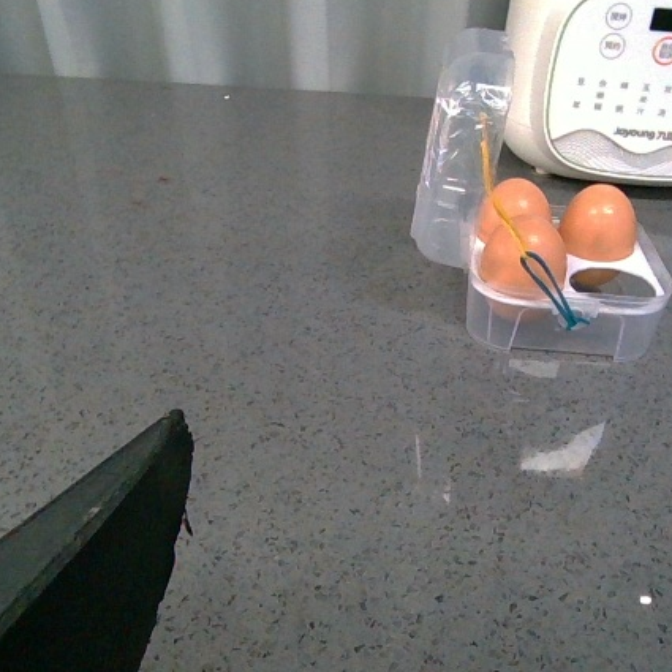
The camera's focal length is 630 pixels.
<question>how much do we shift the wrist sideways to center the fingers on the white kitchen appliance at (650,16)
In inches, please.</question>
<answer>right 6.6 in</answer>
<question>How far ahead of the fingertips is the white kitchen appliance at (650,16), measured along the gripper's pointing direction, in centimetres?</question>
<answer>38.6 cm</answer>
